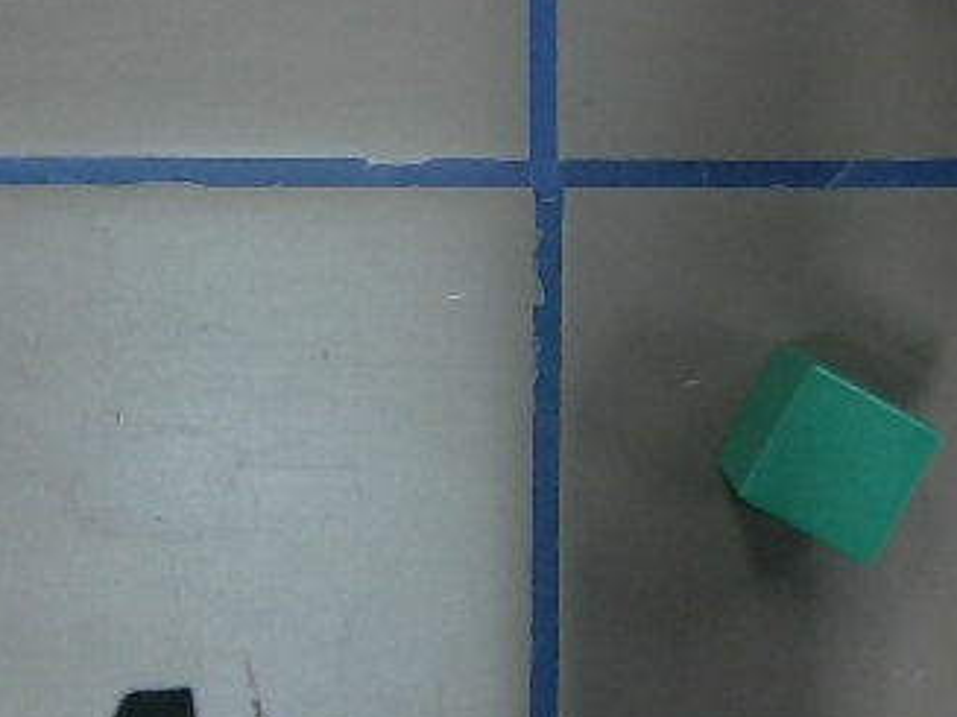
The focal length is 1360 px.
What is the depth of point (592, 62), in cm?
47.1
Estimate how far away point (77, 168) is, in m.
0.473
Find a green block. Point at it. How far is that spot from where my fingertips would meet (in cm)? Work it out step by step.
Where the fingertips would meet: pixel (601, 711), depth ~ 16.0 cm
Green block: pixel (823, 455), depth ~ 42.8 cm
Ahead = object depth - fingertip depth = 42.8 - 16.0 = 26.8 cm
Right of the fingertips ~ 9.1 cm
Down from the fingertips ~ 1.5 cm
Straight-line distance = sqrt(ahead**2 + right**2 + down**2) = sqrt(26.8**2 + 9.1**2 + 1.5**2) = 28.3 cm
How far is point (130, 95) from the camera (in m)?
0.471
